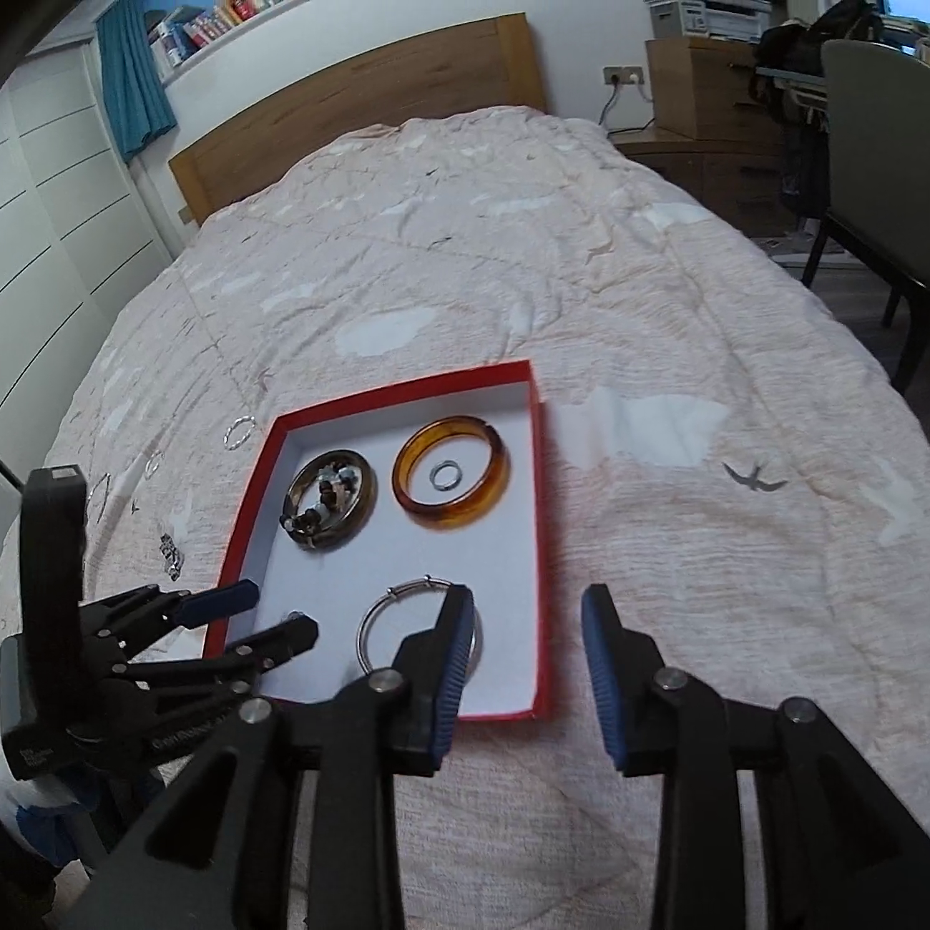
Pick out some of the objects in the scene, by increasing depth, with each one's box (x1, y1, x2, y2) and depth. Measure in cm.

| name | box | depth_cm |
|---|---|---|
| silver ring | [356, 575, 481, 680] | 23.2 |
| red box | [220, 361, 550, 720] | 23.6 |
| amber bangle | [392, 416, 509, 528] | 25.1 |
| dark brown bangle | [280, 450, 376, 549] | 26.4 |
| wooden drawer cabinet | [611, 129, 796, 237] | 120.7 |

